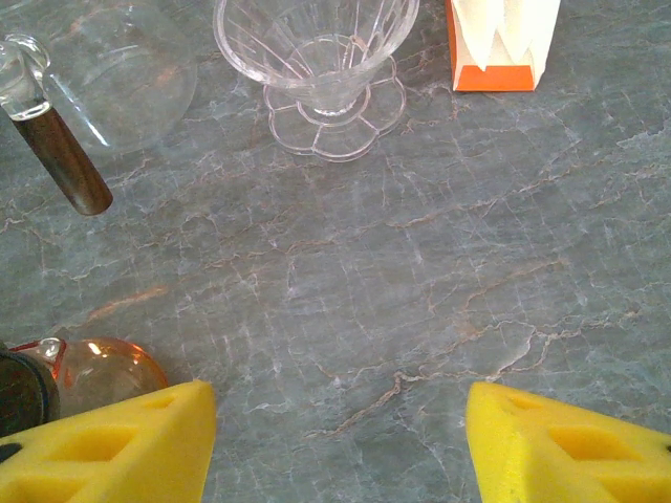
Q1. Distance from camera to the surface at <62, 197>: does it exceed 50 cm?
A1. No

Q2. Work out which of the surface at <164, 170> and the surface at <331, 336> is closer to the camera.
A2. The surface at <331, 336>

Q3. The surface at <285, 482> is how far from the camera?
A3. About 21.5 cm

